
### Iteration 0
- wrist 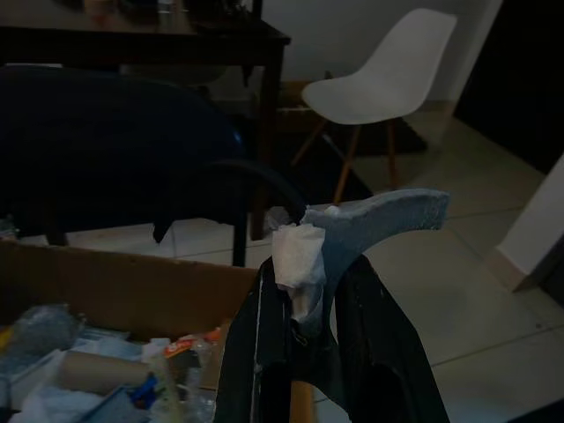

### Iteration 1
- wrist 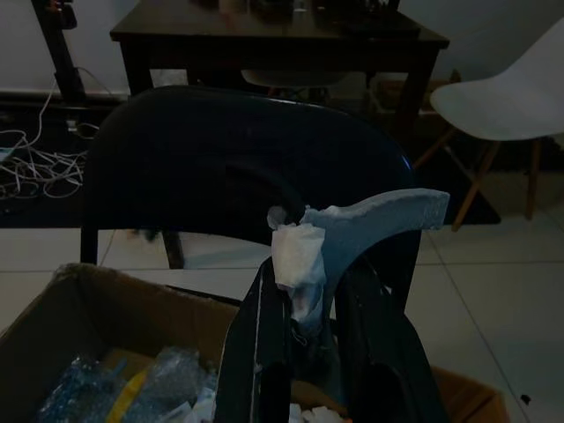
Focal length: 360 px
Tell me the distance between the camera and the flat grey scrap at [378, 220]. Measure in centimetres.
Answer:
Somewhere near 9 centimeters.
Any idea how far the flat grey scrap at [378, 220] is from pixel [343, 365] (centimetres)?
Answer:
I get 3 centimeters.
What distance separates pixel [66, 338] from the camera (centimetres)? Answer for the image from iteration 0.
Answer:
48 centimeters, roughly.
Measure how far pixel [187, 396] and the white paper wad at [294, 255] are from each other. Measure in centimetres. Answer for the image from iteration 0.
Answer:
They're about 37 centimeters apart.
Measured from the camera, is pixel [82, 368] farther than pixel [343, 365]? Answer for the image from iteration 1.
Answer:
yes
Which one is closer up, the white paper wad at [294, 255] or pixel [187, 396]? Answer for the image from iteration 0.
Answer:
Looks like the white paper wad at [294, 255].
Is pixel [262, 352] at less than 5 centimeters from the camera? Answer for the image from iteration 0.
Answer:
no
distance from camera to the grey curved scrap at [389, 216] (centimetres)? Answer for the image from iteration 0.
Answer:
I'd say 9 centimeters.
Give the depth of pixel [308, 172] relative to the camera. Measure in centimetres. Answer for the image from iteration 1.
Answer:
Around 42 centimeters.
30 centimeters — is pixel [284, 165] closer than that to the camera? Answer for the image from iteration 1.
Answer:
no
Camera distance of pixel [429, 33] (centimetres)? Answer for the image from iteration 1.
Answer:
Estimated at 82 centimeters.
